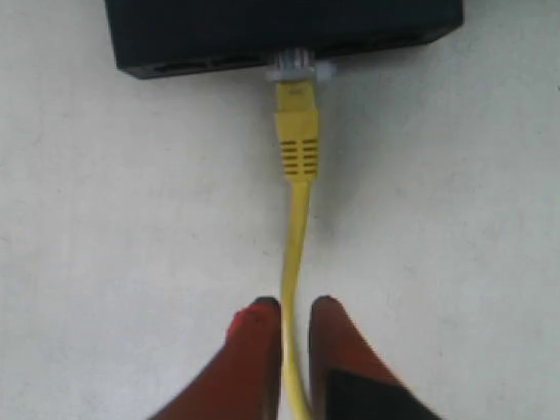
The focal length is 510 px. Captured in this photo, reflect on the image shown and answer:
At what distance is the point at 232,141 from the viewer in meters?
0.145

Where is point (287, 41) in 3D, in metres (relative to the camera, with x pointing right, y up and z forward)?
(0.002, 0.038, 0.115)

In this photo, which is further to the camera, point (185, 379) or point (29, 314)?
point (29, 314)

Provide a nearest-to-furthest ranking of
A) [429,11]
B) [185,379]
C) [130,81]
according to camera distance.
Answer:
[185,379]
[429,11]
[130,81]

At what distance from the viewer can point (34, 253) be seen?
5.79 inches

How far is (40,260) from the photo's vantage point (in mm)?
147

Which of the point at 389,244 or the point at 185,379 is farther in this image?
the point at 389,244

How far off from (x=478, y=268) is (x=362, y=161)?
1.89 inches

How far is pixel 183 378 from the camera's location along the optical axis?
0.264 feet

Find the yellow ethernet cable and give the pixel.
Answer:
(299, 148)

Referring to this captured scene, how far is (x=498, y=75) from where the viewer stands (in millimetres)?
145

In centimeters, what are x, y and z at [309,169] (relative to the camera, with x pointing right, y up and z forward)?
(0.8, 1.1, 13.4)

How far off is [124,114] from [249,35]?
0.048 meters

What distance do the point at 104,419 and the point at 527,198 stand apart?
0.131m

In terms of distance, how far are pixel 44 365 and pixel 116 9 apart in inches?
4.04

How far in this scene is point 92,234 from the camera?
0.147 metres

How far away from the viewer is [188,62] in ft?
0.392

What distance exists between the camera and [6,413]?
153 mm
